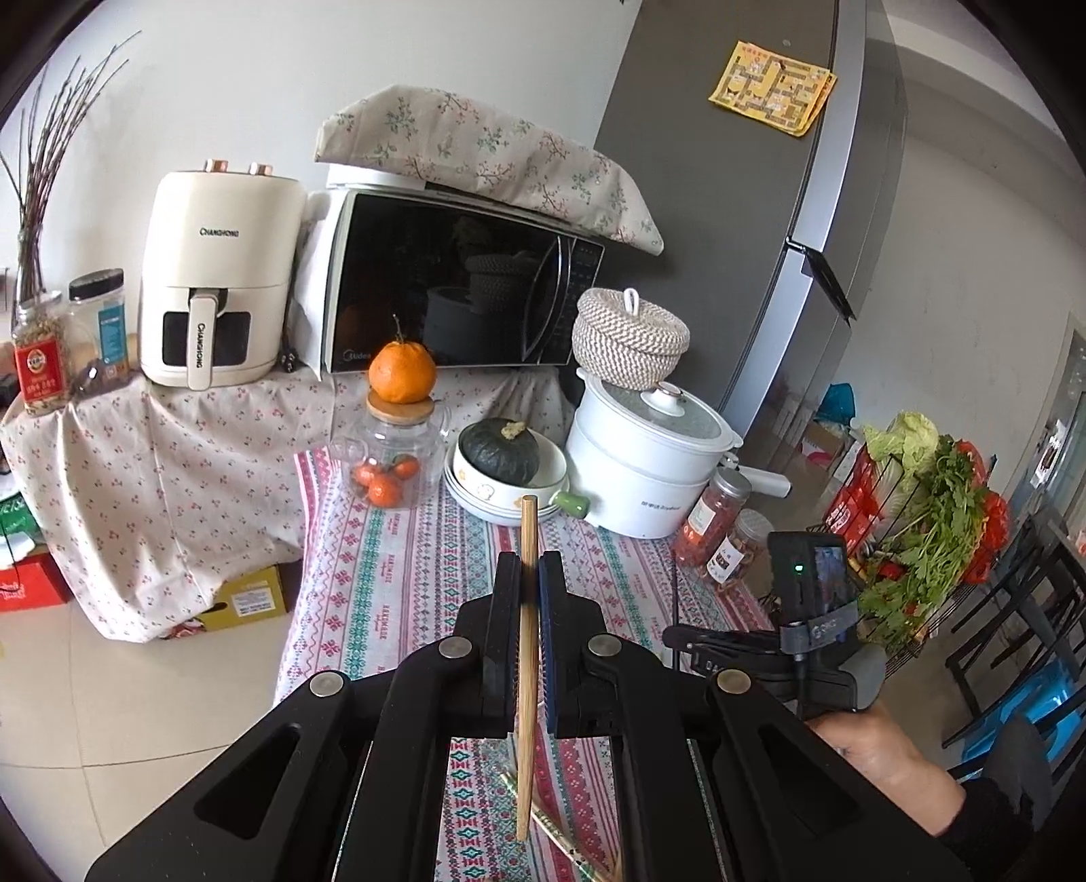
Q1. How much jaw opening does the squash at <499, 445> require?
A1. around 10.7 centimeters

Q2. What is the distance between the microwave at <480, 280> and the white pot at <643, 454>, measured point to point?
A2. around 34.8 centimeters

Q3. Is the breadth of the white pot at <643, 454> smaller than 8.7 centimeters? (yes/no)
A3. no

